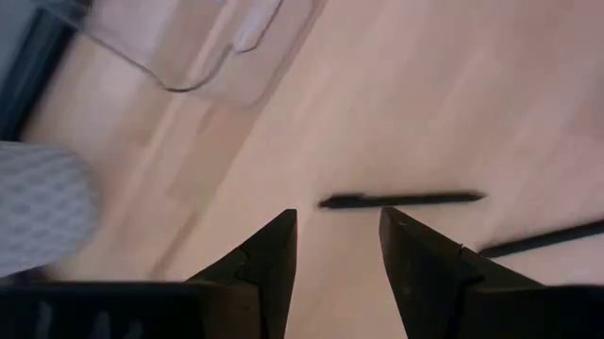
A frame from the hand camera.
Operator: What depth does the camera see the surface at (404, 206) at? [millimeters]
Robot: 272 mm.
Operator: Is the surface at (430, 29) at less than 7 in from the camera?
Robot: No.
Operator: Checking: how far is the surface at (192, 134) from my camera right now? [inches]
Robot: 11.9 in.
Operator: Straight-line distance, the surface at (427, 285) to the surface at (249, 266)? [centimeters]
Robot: 3.8 cm.
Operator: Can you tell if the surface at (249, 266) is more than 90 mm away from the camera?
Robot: No.
